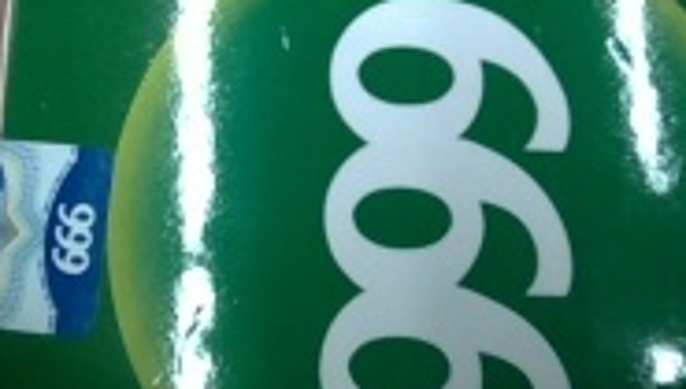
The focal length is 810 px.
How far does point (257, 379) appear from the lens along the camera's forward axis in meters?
0.072

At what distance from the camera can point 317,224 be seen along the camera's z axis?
73 mm

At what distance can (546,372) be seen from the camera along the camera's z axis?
0.073 meters

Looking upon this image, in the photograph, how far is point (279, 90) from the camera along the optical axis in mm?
73

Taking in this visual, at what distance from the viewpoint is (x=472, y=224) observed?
2.88 inches

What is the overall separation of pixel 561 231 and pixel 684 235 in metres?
0.011

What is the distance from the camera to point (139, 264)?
72 millimetres

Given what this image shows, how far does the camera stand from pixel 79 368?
0.236 ft

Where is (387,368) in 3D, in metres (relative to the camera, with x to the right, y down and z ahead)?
(0.004, 0.015, 0.073)

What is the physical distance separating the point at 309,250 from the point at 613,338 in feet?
0.092

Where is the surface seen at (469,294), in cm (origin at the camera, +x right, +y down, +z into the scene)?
(1.1, 0.9, 7.3)

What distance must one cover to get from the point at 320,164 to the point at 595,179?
2.5cm

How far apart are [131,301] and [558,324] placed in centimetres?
3.8

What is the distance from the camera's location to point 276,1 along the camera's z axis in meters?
0.073

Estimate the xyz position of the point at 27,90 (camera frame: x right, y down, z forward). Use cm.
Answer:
(-2.9, -0.9, 7.2)

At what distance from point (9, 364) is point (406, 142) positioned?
0.040 metres

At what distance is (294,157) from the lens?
2.86 inches
